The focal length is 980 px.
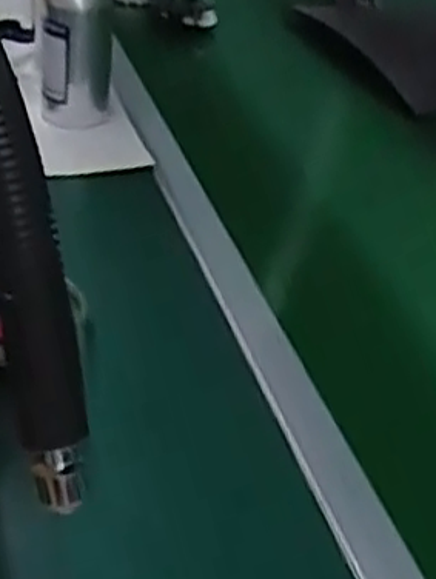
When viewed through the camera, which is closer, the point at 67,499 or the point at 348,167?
the point at 67,499

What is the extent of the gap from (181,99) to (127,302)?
0.575m

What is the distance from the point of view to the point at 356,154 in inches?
51.63

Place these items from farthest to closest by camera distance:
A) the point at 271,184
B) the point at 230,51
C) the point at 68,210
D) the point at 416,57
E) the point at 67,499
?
the point at 271,184 → the point at 230,51 → the point at 416,57 → the point at 68,210 → the point at 67,499

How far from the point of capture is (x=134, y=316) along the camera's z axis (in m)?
1.083

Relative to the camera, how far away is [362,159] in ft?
4.243

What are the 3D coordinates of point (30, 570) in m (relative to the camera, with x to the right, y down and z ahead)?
(-0.136, 0.203, 0.697)

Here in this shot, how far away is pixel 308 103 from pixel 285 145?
94 millimetres

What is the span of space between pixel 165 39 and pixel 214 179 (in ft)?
0.978

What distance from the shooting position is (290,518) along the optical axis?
73.5cm

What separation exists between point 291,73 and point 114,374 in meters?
0.580

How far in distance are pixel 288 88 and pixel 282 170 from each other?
162mm

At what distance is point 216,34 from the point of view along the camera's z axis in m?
1.436

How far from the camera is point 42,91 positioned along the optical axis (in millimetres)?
1021

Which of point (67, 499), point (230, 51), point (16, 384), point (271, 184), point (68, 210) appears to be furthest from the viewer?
point (271, 184)

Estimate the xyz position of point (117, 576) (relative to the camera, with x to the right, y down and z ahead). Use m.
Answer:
(-0.075, 0.214, 0.719)

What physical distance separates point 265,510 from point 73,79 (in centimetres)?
56.8

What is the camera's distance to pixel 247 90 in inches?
59.18

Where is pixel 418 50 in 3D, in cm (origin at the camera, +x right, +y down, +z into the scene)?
(25.6, -30.6, 126.5)

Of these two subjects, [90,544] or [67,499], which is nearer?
[67,499]

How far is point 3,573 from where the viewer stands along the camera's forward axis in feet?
2.274

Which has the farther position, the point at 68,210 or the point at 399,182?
the point at 399,182

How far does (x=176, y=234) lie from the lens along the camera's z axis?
1003 mm
